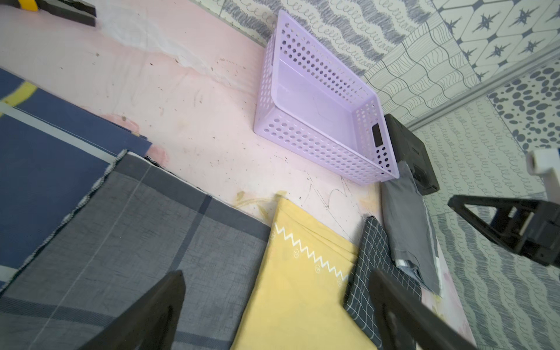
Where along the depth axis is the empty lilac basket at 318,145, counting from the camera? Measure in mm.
353 millimetres

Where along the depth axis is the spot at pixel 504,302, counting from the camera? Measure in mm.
536 millimetres

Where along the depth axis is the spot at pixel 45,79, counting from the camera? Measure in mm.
207 millimetres

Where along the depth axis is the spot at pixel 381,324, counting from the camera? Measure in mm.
86 millimetres

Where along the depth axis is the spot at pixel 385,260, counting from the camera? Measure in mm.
405 millimetres

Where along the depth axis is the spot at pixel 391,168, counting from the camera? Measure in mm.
422 millimetres

